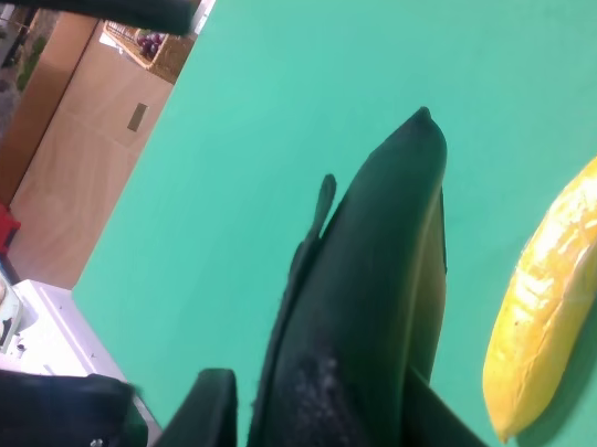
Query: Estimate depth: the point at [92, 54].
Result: The camera is 3745 millimetres from the point at [92, 54].
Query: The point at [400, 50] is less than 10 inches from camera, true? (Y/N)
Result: N
